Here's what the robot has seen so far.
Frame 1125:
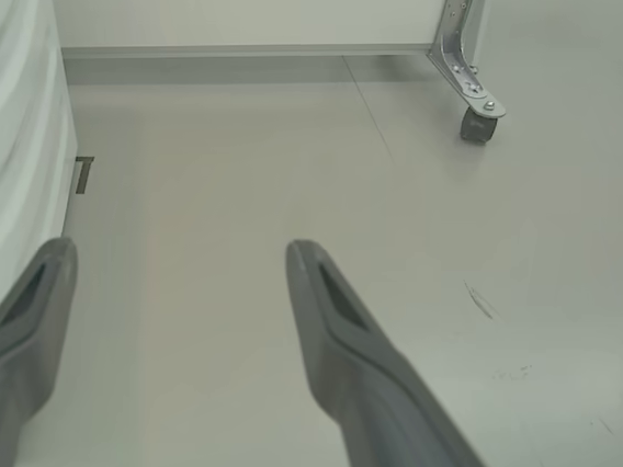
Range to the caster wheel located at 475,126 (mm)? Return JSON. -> {"estimate_mm": 875}
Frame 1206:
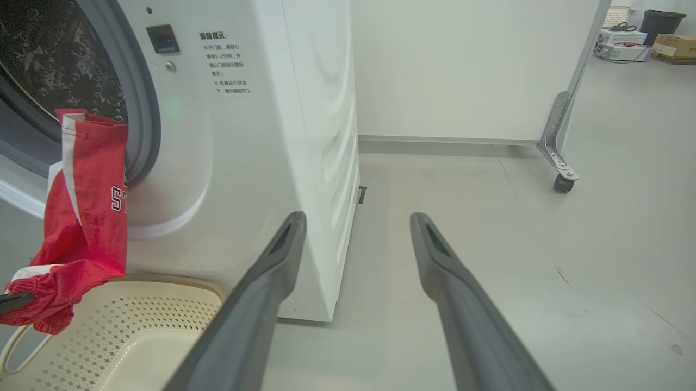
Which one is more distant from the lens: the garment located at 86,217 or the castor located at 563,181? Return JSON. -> {"estimate": "castor"}
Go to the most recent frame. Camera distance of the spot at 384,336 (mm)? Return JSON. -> {"estimate_mm": 485}
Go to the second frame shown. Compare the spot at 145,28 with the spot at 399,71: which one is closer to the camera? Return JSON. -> {"estimate": "spot at 145,28"}
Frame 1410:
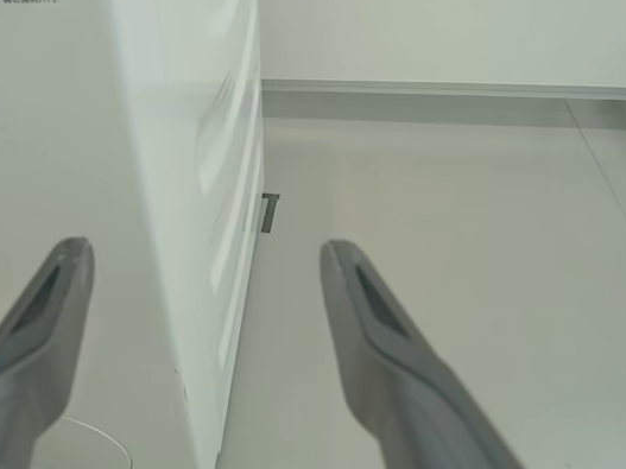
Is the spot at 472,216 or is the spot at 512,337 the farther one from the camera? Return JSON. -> {"estimate": "spot at 472,216"}
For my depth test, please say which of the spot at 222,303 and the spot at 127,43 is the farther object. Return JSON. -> {"estimate": "spot at 222,303"}
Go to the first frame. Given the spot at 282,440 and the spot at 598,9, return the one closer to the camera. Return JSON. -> {"estimate": "spot at 282,440"}
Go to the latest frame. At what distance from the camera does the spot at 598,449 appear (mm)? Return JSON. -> {"estimate_mm": 562}
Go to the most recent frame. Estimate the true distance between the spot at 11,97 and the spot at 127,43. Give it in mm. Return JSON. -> {"estimate_mm": 56}
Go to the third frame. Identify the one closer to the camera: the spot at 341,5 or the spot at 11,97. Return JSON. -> {"estimate": "spot at 11,97"}
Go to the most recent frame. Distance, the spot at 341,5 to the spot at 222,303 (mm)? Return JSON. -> {"estimate_mm": 538}
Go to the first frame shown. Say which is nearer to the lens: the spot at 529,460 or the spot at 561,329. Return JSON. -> {"estimate": "spot at 529,460"}
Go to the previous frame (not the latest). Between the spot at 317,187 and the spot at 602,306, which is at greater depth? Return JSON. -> {"estimate": "spot at 602,306"}
